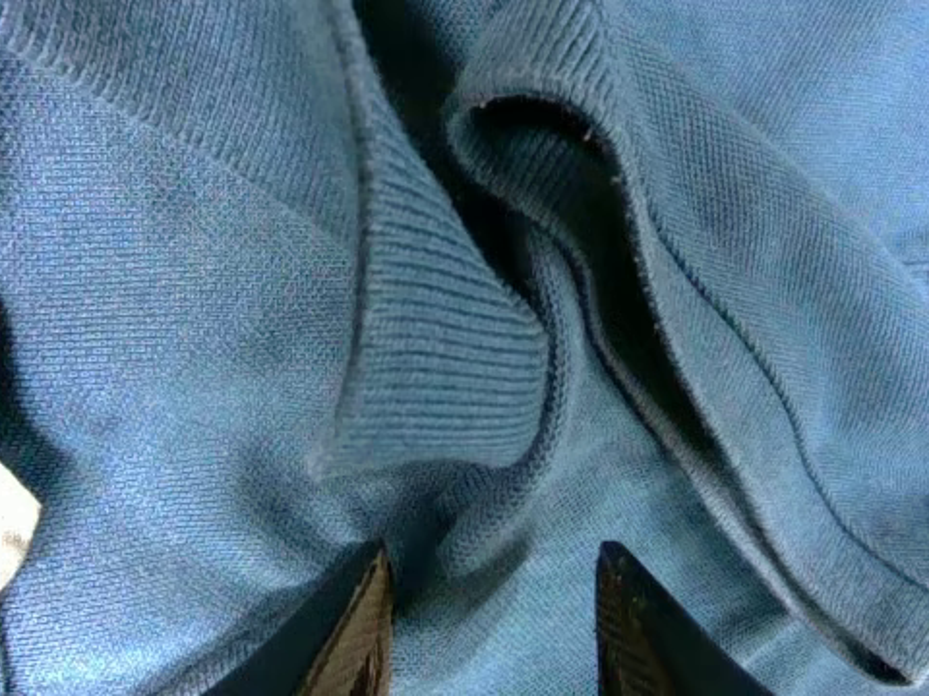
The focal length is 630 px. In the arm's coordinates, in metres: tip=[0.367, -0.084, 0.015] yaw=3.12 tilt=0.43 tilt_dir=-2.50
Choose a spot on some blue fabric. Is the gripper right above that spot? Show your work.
Blue fabric: pixel (388, 232)
Spot straight below the gripper: (459, 519)
Gap right in the image ≈ -0.016 m
Gap up in the image ≈ 0.051 m
Image right, in the arm's axes = (cos(yaw), sin(yaw)) = (cos(3.12), sin(3.12)) = (-1.000, 0.022)
Image up, in the arm's axes = (-sin(yaw), cos(yaw)) = (-0.022, -1.000)
Move = gap right · image right + gap up · image up = -0.016 · (-1.000, 0.022) + 0.051 · (-0.022, -1.000) = (0.015, -0.051) m
Goal = tip + move = (0.367, -0.084) + (0.015, -0.051) = (0.382, -0.135) m
Distance to move = √(0.015² + (-0.051)²) = 0.053 m
Lined up (within 0.02 m)? 0.053 ≥ 0.02, so no
